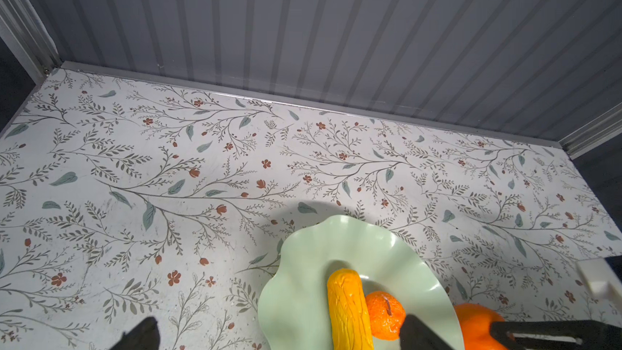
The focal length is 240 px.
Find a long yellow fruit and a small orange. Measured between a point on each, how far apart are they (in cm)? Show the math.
Long yellow fruit: at (352, 337), depth ≈ 27.5 cm
Small orange: at (385, 310), depth ≈ 28.9 cm
Difference in the image plane ≈ 4.9 cm
Depth difference = 28.9 - 27.5 = 1.4 cm
Straight-line distance = √(difference in the image plane² + depth difference²) = √(4.9² + 1.4²) = 5.1 cm
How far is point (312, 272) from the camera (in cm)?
32.2
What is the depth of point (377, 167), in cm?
45.4
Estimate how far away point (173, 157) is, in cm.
39.0
